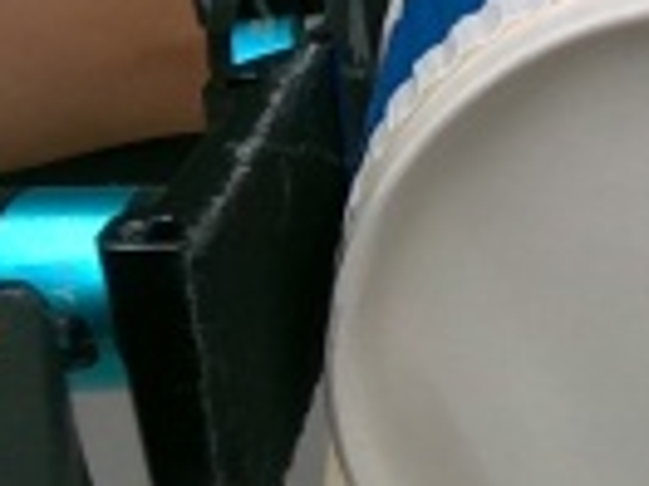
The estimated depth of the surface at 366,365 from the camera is 8 centimeters.
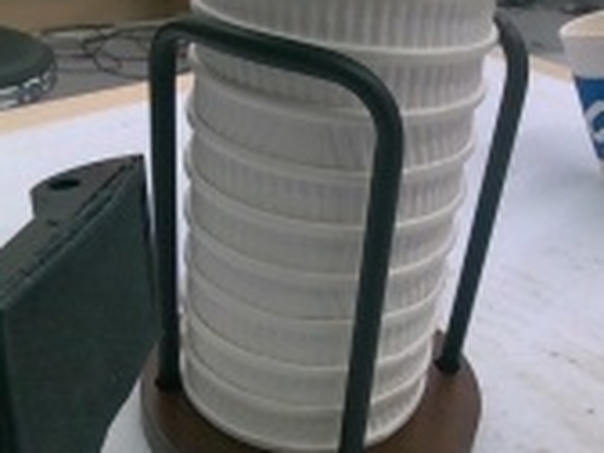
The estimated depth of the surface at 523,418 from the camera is 26 centimeters.
